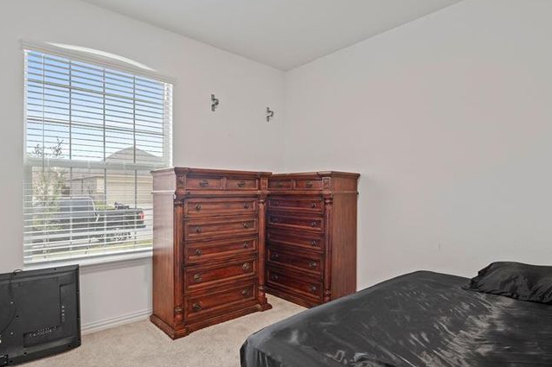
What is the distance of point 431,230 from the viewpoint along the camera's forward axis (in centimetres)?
292

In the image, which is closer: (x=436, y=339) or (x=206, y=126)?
(x=436, y=339)

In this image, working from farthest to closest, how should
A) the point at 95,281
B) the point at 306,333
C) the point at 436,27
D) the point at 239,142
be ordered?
the point at 239,142 > the point at 436,27 > the point at 95,281 > the point at 306,333

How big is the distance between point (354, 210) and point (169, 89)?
2.28m

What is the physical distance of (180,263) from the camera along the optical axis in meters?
2.48

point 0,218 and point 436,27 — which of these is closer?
point 0,218

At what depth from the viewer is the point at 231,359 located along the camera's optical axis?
2.09 m

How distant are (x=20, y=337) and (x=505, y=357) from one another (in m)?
2.74

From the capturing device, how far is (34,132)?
2278mm

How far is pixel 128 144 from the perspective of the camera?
9.17 feet

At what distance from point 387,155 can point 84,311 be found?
310 cm

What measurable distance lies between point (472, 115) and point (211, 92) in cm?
244

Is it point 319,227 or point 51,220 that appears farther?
point 319,227

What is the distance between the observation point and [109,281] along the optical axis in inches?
101

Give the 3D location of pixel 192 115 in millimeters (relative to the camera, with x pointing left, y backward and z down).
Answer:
(899, -3239, -715)

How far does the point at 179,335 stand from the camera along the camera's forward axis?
7.81 feet

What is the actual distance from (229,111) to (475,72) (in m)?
2.32

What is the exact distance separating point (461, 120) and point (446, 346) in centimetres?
205

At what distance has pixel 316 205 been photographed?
3138 mm

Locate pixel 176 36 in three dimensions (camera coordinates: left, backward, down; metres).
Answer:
(1.02, -3.10, -1.47)

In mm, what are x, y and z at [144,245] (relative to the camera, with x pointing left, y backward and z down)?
(1282, -2877, 605)

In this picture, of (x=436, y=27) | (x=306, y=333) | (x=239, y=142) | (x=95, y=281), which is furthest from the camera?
(x=239, y=142)

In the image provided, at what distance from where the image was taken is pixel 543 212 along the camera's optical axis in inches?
95.1
